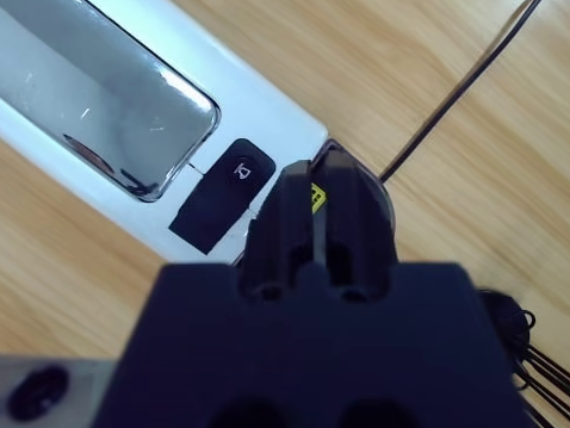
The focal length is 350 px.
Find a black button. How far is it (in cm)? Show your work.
Location: (225, 190)
Opposite edges: (187, 241), (258, 148)
Size in pixels = √((258 − 187)² + (241 − 148)²) = 117 px
True size ≈ 4.8 cm
Distance = focal length × true size ÷ size in pixels = 350 × 4.8 ÷ 117 = 14.4 cm
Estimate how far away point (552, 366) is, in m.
0.403
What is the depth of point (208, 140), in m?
0.141
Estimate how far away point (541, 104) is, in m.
0.386
